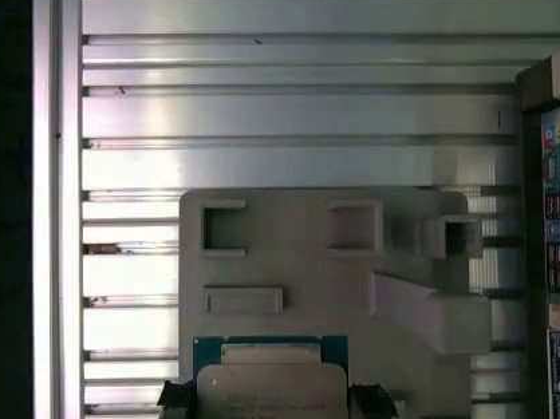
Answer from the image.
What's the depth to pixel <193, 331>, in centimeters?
38.6
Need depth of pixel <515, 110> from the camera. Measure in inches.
16.6
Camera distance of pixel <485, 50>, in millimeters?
423
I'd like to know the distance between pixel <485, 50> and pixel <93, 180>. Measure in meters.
0.319
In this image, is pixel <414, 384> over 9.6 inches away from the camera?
Yep
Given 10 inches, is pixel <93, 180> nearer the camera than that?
Nope
